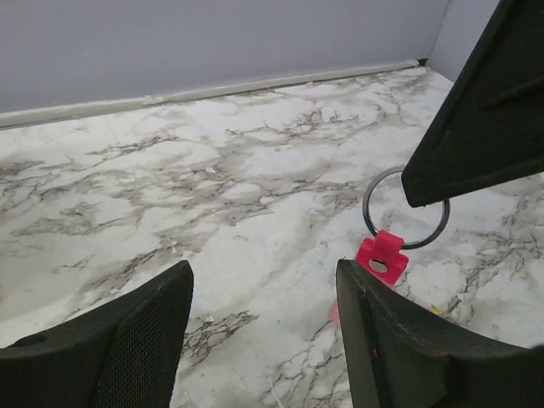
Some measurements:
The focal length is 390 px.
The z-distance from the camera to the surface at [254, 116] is 52.3 cm.
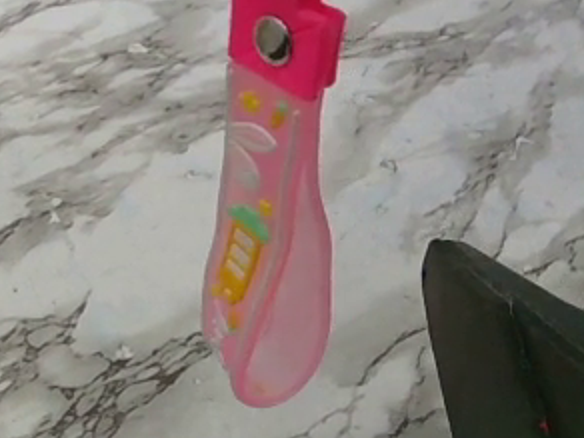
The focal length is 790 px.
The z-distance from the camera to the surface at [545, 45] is 37.7 cm.
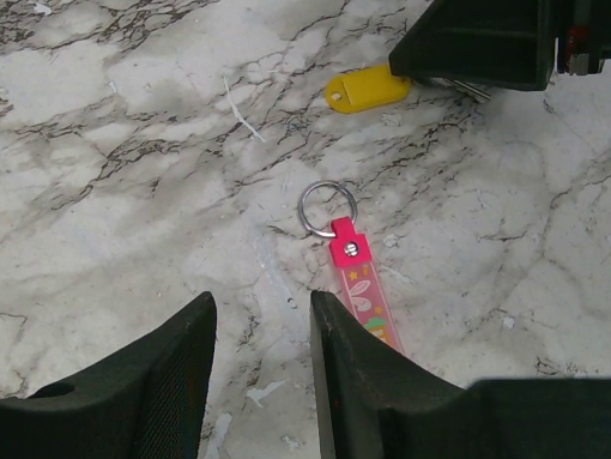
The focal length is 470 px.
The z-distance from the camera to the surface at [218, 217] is 22.8 cm.
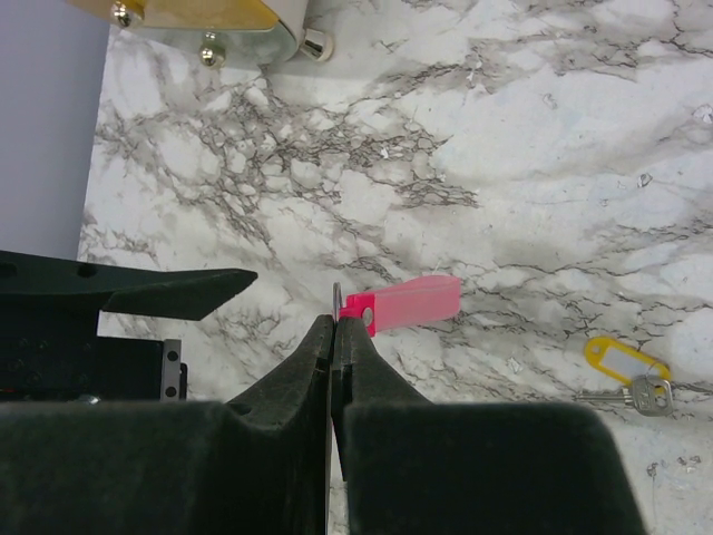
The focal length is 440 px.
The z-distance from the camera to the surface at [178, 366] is 24.6 cm.
